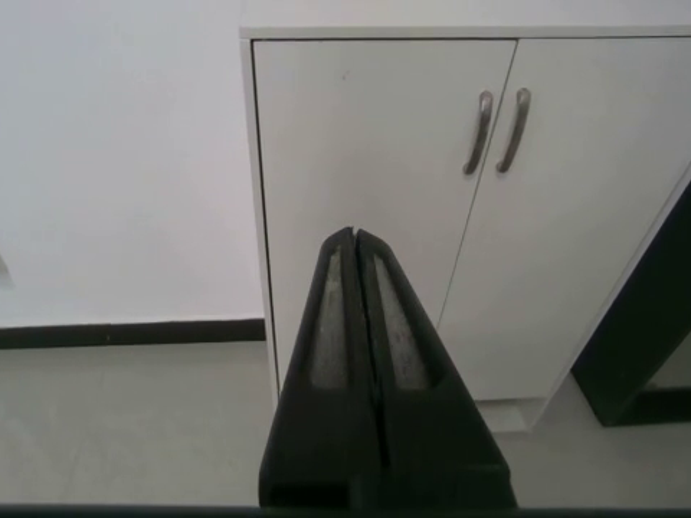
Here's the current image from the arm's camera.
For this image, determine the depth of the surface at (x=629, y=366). Approx. 100.2cm.
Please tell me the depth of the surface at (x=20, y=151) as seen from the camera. Approx. 81.6cm.
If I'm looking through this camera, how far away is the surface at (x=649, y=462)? Approx. 106.3cm.
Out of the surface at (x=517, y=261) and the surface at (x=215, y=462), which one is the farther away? The surface at (x=215, y=462).
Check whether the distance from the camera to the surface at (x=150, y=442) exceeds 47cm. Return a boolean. True
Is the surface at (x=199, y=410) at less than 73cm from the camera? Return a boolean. False
